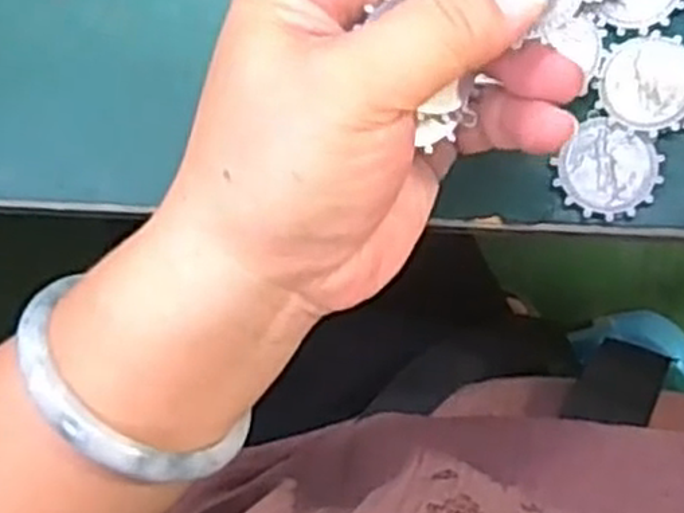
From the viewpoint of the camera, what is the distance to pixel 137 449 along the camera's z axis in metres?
0.244

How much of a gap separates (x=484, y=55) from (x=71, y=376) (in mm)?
129

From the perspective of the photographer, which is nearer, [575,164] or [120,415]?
[120,415]

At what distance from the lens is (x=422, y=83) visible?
21.2cm

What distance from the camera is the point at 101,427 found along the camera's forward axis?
242mm

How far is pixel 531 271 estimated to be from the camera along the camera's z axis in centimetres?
103.9

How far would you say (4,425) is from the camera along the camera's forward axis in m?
0.252

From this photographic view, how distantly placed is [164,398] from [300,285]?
0.045 meters

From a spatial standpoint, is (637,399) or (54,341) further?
(637,399)

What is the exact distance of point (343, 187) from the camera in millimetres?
213

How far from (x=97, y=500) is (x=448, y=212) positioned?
0.137 m

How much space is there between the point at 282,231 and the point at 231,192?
14 mm

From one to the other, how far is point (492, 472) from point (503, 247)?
778 millimetres

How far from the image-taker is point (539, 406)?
35.4cm

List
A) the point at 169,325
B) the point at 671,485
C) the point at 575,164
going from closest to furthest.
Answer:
the point at 169,325 < the point at 671,485 < the point at 575,164

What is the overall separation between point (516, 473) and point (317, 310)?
9.3cm

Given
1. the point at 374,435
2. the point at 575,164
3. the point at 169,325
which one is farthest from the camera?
the point at 374,435

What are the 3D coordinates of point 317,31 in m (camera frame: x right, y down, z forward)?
(-0.005, -0.052, 0.222)

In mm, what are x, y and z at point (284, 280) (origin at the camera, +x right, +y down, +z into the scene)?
(-14, 6, 229)

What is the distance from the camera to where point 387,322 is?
41.1 cm

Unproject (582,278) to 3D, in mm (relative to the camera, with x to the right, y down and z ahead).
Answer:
(267, 24, 1011)

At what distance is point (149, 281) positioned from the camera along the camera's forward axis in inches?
9.22

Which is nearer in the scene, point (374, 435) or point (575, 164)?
point (575, 164)
